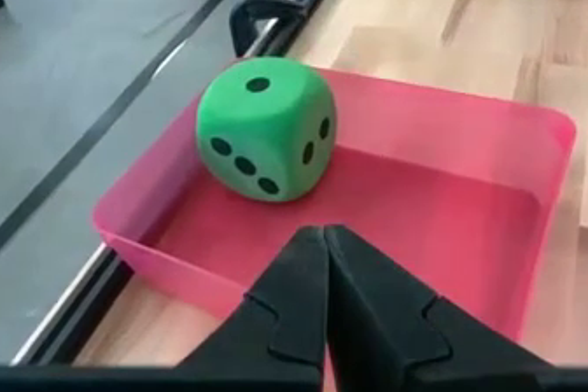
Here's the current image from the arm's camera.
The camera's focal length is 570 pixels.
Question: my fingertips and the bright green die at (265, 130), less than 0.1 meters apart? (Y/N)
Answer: N

